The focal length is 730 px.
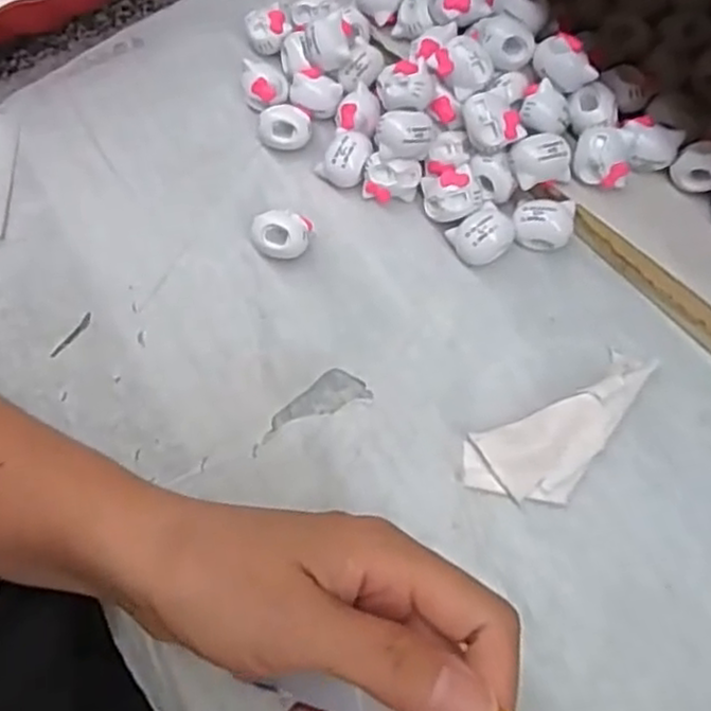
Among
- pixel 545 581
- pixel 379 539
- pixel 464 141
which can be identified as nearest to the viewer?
pixel 379 539

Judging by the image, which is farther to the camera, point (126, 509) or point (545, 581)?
point (545, 581)

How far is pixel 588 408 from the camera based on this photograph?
0.29 meters

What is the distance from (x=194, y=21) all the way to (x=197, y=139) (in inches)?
3.00

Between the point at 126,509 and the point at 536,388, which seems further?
the point at 536,388

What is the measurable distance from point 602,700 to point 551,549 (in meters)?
0.05

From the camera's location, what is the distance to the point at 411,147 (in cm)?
31.1

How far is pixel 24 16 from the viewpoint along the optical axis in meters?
0.32

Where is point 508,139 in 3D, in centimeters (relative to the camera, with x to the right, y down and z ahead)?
(6.4, -9.3, 30.6)

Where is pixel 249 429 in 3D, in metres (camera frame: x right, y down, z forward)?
(-0.043, 0.027, 0.298)

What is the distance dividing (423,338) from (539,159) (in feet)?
0.29

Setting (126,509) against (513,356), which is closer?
(126,509)

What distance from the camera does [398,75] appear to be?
309 millimetres

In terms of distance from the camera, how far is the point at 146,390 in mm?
304

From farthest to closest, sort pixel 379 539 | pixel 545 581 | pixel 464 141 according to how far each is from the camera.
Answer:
1. pixel 464 141
2. pixel 545 581
3. pixel 379 539

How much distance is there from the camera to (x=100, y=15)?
0.37m

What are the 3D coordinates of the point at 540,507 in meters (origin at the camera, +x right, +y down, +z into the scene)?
(0.067, 0.053, 0.294)

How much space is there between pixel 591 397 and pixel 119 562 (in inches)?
7.03

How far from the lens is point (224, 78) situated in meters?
0.35

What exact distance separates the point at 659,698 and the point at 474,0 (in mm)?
280

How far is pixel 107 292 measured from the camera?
31.4cm

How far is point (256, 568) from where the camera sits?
212 millimetres

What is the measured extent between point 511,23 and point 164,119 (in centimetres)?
17.0
